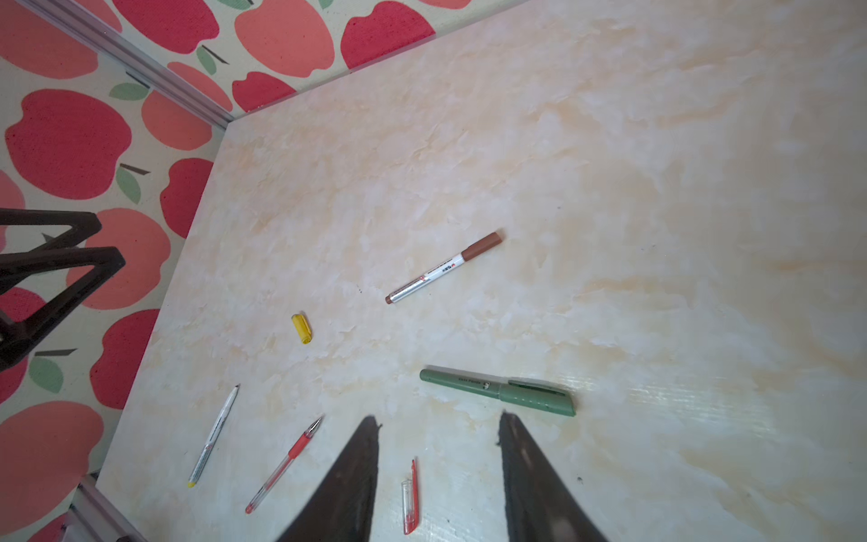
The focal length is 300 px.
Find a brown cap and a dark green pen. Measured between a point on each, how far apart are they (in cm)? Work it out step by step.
Brown cap: at (483, 245), depth: about 30.4 cm
Dark green pen: at (537, 396), depth: about 24.2 cm
Gap across the image: about 12.0 cm
Depth gap = 30.4 - 24.2 = 6.2 cm
Total distance = sqrt(gap across the image^2 + depth gap^2) = sqrt(12.0^2 + 6.2^2) = 13.5 cm
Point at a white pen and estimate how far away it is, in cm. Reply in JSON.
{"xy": [227, 407], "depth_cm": 42.2}
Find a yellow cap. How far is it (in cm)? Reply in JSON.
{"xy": [299, 320], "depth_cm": 39.6}
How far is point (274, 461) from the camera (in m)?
0.360
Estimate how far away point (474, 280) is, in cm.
30.7
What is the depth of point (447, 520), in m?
0.255
